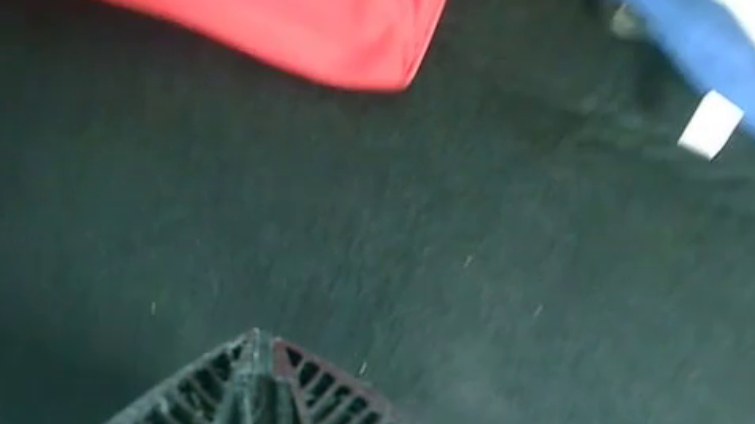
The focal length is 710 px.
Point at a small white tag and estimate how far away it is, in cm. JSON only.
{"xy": [711, 125], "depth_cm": 27.3}
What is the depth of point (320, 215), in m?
0.267
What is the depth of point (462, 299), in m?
0.273
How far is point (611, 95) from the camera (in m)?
0.274
